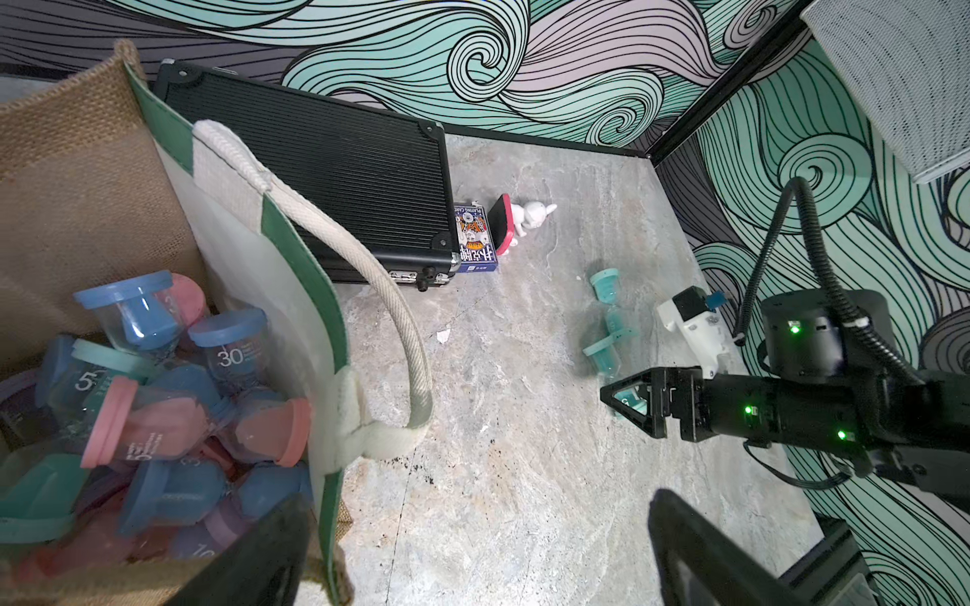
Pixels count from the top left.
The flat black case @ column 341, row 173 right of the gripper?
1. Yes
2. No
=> 2. No
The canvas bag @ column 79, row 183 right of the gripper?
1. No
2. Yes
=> 1. No
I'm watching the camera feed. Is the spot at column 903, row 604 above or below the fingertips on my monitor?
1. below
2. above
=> 1. below
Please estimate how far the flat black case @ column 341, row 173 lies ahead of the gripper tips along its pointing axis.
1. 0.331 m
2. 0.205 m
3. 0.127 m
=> 1. 0.331 m
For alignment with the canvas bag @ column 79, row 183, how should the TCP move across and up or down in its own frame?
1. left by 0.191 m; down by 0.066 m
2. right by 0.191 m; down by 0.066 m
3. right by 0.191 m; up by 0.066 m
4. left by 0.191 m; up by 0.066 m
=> 4. left by 0.191 m; up by 0.066 m
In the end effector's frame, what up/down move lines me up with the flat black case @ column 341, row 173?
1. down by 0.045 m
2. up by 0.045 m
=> 2. up by 0.045 m
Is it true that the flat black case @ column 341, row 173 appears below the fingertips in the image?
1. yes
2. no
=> 2. no
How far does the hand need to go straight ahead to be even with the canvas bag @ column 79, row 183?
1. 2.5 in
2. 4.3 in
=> 2. 4.3 in
